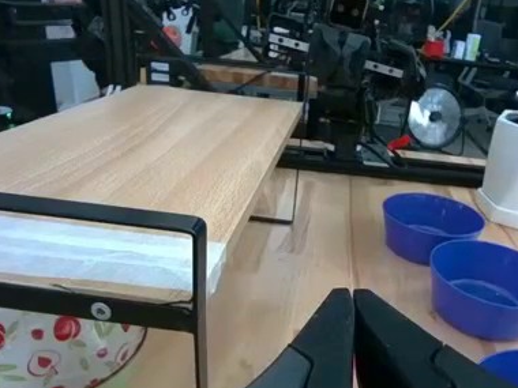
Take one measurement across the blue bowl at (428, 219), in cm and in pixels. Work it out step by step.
Actual size ≈ 11.5 cm
Edges: (385, 228), (481, 228)
Size in pixels = 481 − 385 = 96 px
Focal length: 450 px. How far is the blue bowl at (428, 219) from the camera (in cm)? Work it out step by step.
Distance from the camera = focal length × actual size / size in pixels = 450 × 11.5 / 96 = 53.9 cm
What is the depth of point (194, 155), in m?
0.30
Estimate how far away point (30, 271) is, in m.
0.17
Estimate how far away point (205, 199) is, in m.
0.24
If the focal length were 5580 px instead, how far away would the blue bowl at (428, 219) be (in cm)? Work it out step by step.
Distance from the camera = focal length × actual size / size in pixels = 5580 × 11.5 / 96 = 668.4 cm
